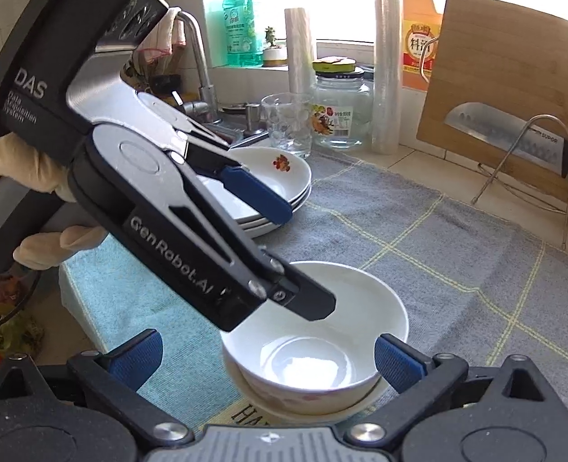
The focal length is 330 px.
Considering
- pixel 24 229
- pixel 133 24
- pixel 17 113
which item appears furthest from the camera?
pixel 24 229

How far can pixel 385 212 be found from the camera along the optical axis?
0.387 metres

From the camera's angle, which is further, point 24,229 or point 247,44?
point 247,44

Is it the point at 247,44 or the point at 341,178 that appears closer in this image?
the point at 341,178

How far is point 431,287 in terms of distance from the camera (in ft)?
0.952

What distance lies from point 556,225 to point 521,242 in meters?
0.099

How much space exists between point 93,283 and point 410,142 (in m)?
0.539

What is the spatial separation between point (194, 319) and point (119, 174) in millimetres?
207

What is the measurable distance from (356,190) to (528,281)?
243 millimetres

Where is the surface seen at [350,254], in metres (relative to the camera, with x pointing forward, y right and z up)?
(0.336, 0.068, -0.023)

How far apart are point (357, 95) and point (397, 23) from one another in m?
0.142

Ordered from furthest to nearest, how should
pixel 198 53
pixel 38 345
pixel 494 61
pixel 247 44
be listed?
pixel 38 345, pixel 247 44, pixel 198 53, pixel 494 61

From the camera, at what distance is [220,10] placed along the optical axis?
0.777 m

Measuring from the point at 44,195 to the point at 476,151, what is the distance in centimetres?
46.2

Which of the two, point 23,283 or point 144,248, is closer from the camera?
point 144,248

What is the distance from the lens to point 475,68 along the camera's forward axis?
1.201ft

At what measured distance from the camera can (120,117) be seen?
121mm

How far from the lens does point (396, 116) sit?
0.503 m

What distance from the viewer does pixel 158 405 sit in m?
0.209

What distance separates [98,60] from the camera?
0.103m

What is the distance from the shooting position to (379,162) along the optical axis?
51.2 cm

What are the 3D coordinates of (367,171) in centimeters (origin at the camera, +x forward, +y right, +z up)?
(47.9, 12.3, 8.9)

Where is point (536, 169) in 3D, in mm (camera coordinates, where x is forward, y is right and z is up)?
(331, 321, 85)
